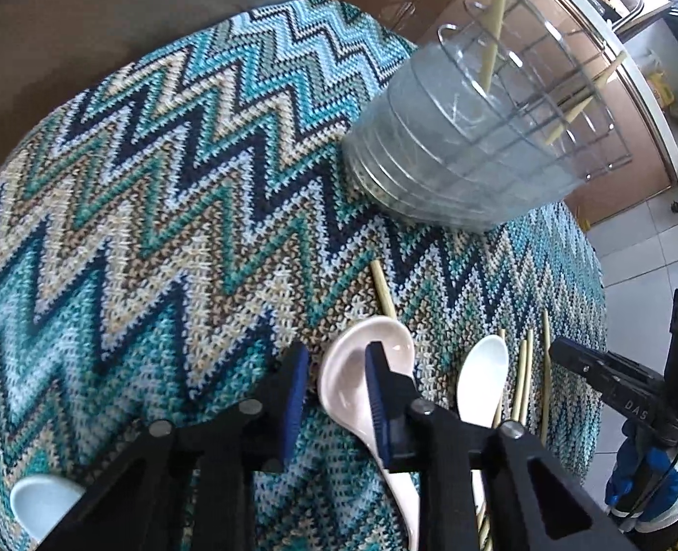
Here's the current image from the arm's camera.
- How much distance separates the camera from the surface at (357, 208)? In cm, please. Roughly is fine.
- 16 cm
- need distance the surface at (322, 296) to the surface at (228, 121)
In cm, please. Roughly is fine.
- 11 cm
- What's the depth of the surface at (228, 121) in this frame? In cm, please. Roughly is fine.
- 14 cm
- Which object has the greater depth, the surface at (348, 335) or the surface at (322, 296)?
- the surface at (322, 296)
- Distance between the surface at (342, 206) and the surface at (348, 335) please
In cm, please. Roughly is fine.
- 8 cm
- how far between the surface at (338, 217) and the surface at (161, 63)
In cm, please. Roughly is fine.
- 16 cm
